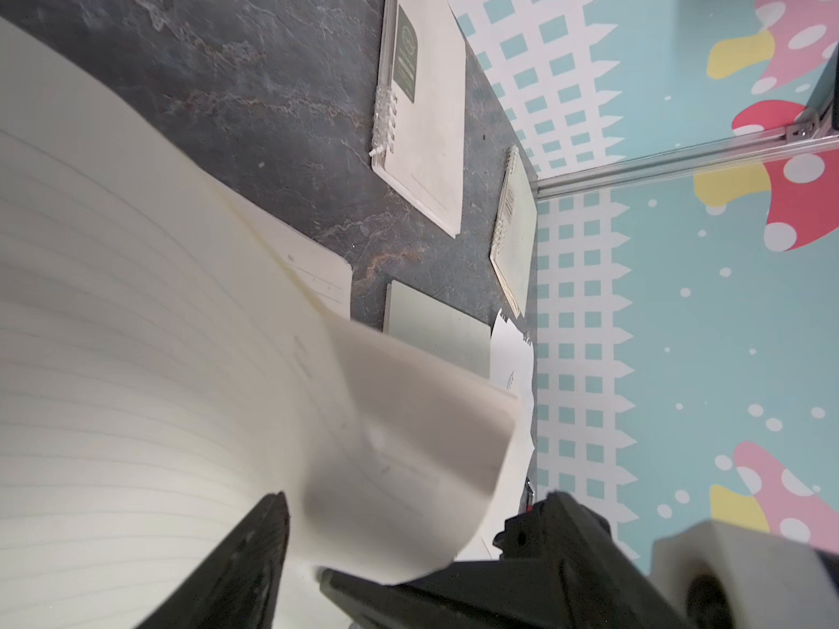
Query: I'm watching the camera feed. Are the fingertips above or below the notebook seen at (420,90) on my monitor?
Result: Below.
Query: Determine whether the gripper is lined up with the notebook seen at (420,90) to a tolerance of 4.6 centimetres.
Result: No.
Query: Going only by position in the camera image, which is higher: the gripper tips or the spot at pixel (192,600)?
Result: The gripper tips.
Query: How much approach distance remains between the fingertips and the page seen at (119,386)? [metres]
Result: ~0.045 metres.
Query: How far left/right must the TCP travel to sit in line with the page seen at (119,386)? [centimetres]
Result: Left 10.7 centimetres.
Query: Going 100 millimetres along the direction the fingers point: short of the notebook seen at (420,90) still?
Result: Yes.
